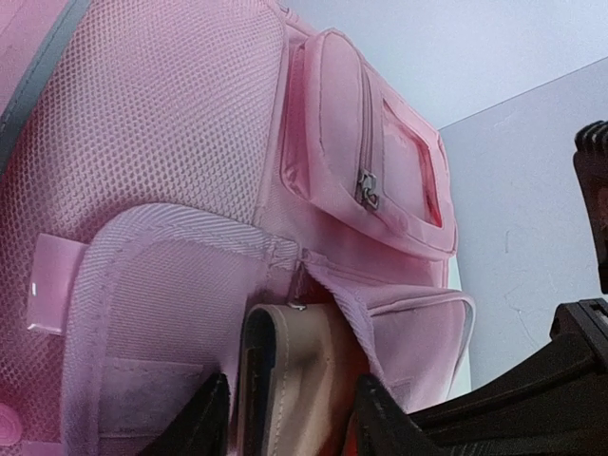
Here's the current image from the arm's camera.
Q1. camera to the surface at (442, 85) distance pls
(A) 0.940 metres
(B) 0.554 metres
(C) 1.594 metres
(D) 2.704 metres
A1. (B) 0.554 metres

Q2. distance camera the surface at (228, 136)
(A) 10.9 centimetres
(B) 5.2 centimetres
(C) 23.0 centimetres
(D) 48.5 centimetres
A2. (A) 10.9 centimetres

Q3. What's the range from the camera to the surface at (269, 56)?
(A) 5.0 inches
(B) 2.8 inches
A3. (A) 5.0 inches

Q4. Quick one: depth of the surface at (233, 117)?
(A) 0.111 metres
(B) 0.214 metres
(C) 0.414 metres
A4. (A) 0.111 metres

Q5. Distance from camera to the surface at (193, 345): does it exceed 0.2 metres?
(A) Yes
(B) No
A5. (B) No

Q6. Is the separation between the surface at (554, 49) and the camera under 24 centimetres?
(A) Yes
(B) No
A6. (B) No

